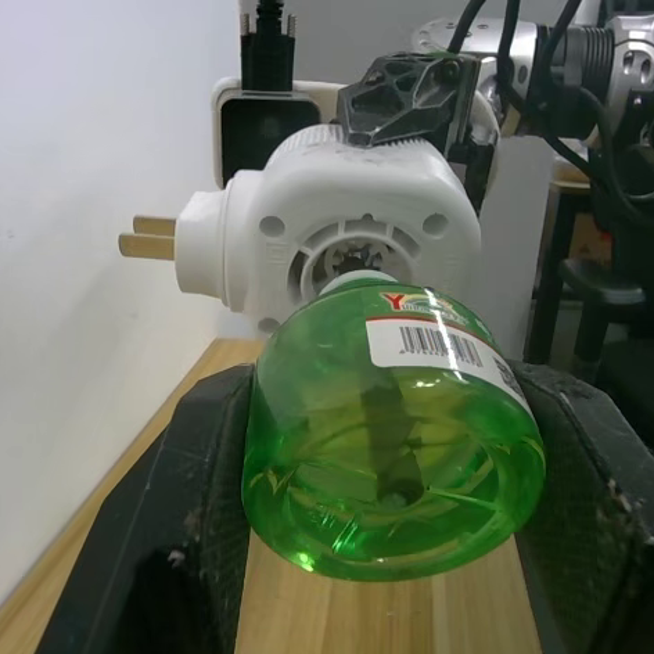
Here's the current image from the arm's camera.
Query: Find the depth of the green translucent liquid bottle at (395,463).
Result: 7.5 centimeters
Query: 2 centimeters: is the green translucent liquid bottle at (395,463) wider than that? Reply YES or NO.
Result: YES
